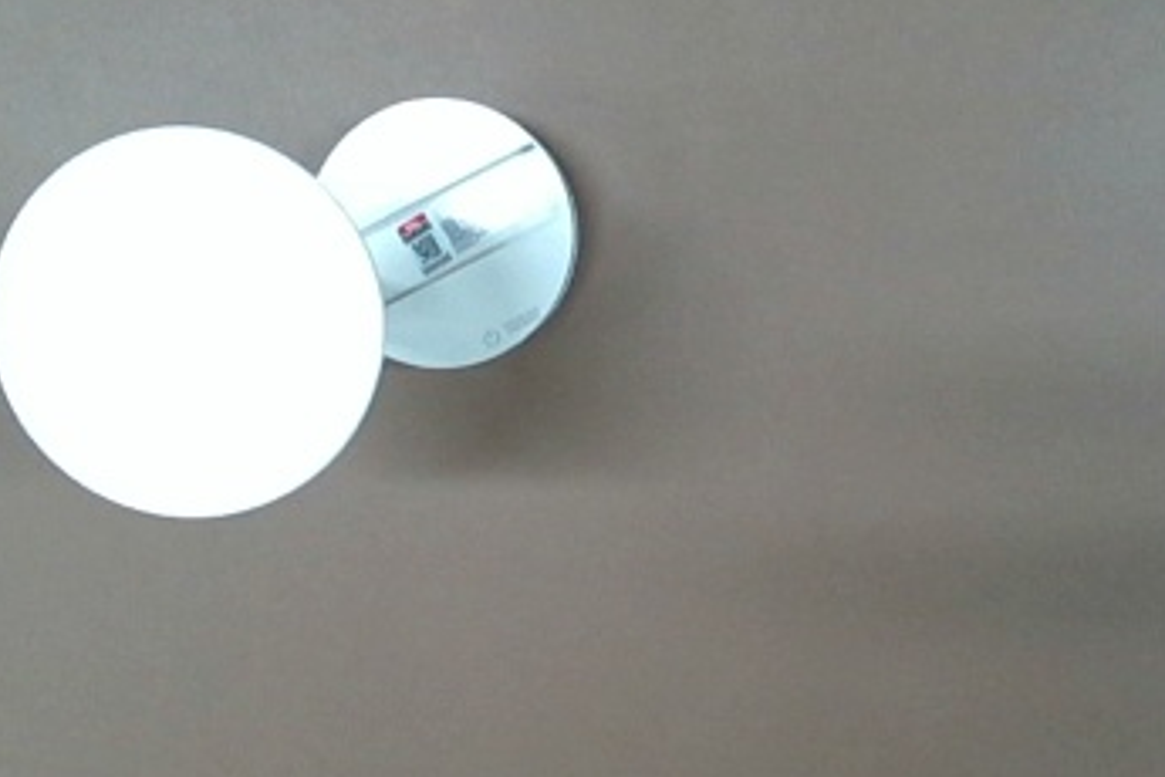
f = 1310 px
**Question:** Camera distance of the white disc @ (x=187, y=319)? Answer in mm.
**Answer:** 394 mm

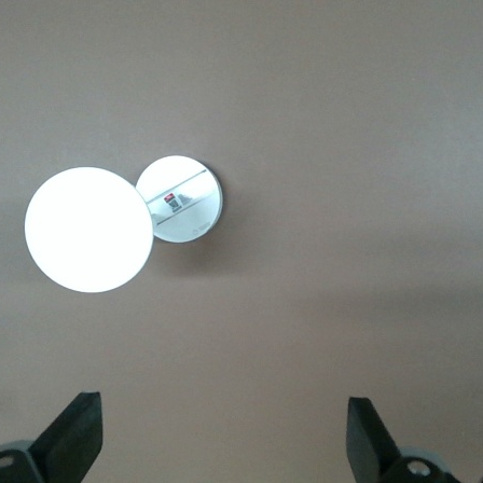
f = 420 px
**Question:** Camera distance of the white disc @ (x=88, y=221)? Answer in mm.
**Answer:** 390 mm

